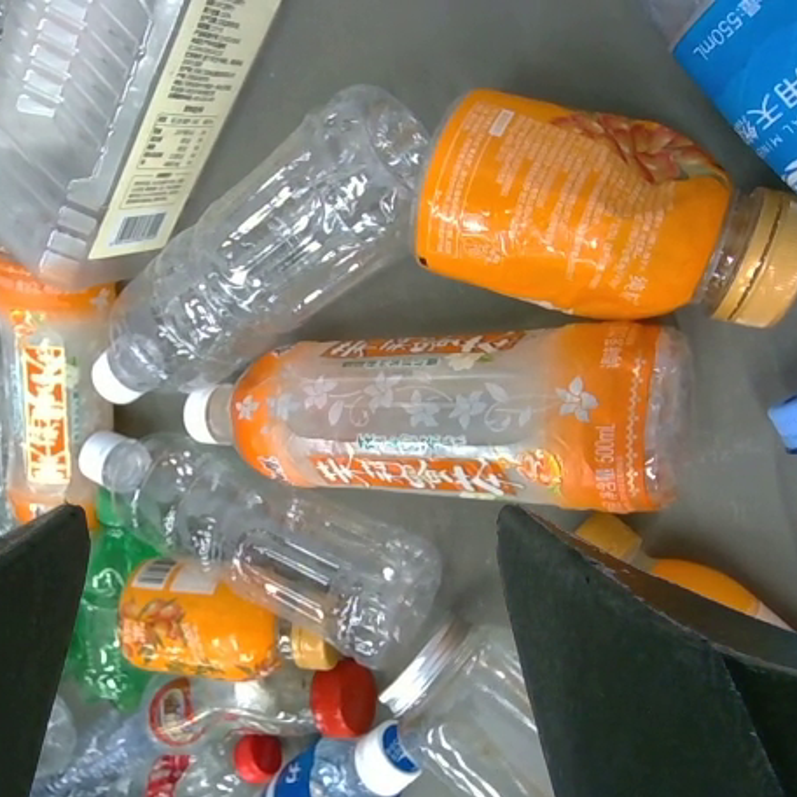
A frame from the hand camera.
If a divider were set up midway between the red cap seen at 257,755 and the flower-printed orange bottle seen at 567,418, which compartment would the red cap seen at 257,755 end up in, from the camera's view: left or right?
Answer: Left.
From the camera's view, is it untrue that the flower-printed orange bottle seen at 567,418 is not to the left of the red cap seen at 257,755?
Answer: No.
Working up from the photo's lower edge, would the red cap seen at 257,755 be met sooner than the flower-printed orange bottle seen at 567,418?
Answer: Yes.
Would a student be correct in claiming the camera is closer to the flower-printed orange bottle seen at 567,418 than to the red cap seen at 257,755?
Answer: Yes.
